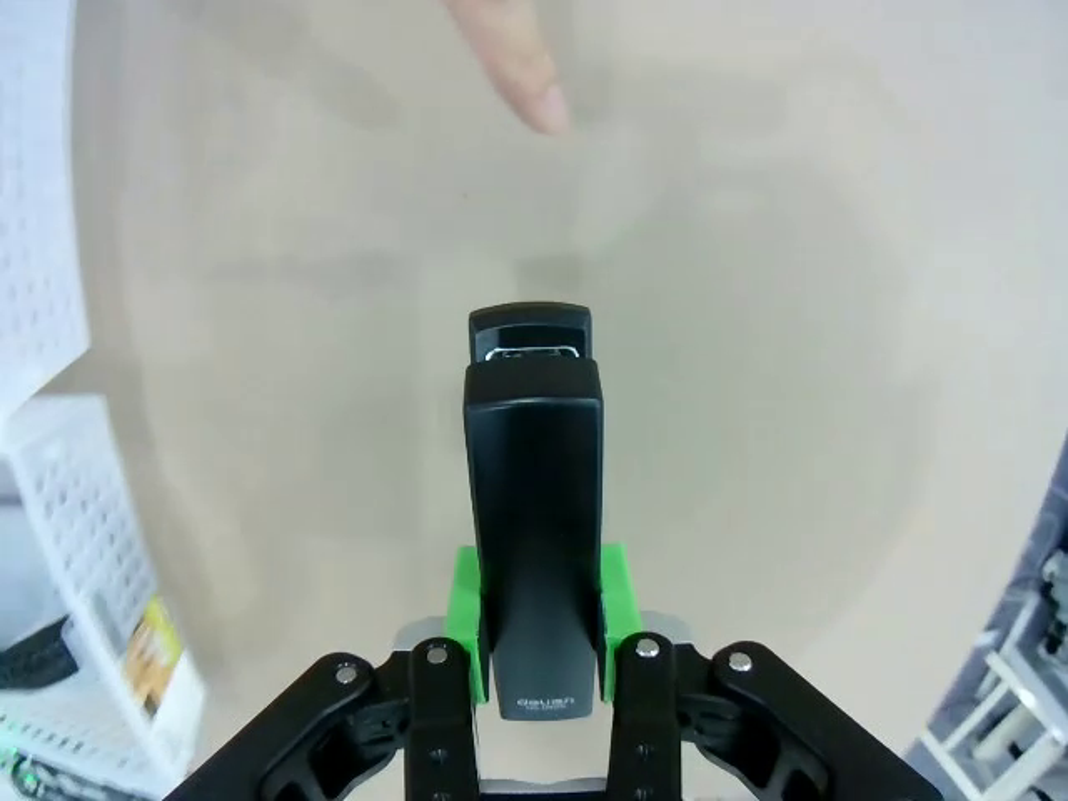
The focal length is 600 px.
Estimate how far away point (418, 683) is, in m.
0.095
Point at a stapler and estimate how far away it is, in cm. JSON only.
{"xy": [534, 503], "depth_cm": 11.6}
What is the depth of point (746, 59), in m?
0.180
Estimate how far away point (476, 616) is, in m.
0.118
